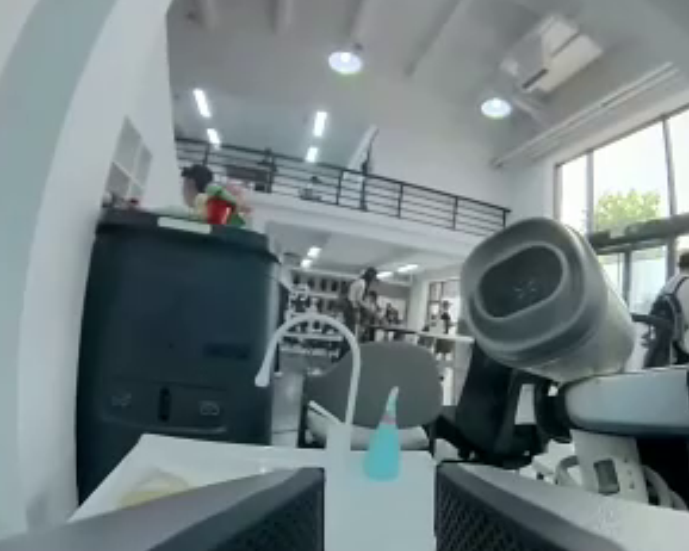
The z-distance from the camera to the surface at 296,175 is 6.72 metres.
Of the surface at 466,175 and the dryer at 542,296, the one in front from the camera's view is the dryer at 542,296.
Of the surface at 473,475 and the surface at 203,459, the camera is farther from the surface at 203,459.
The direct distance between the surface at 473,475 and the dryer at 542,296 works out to 0.09 metres.
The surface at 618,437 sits 0.14 metres from the camera.
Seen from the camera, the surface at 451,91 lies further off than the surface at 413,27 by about 1.33 metres.
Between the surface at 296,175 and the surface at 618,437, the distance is 6.95 metres.
